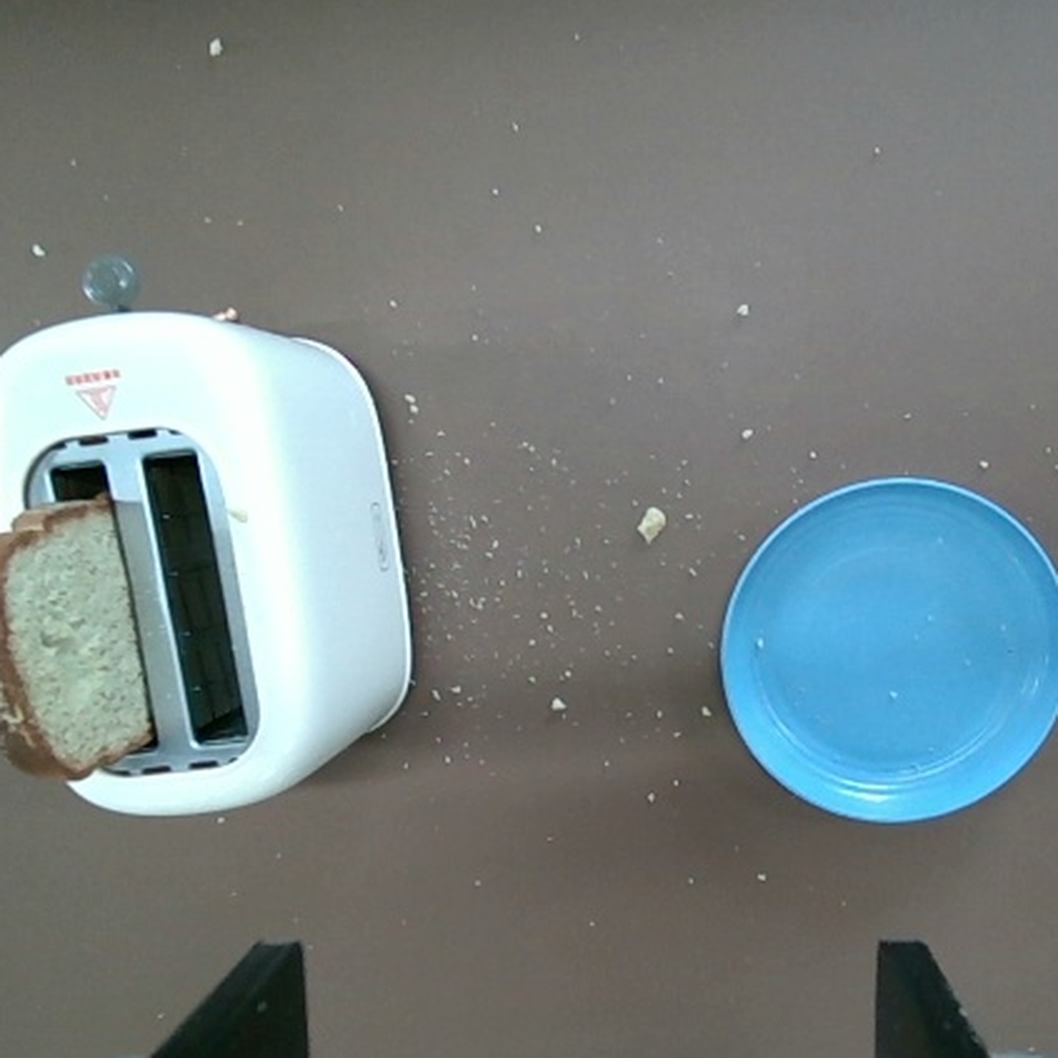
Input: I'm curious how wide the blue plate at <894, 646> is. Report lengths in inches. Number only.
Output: 7.8
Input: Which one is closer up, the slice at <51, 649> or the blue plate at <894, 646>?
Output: slice
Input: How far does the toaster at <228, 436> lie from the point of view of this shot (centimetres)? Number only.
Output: 40.6
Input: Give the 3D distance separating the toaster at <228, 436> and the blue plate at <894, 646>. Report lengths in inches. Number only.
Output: 14.5
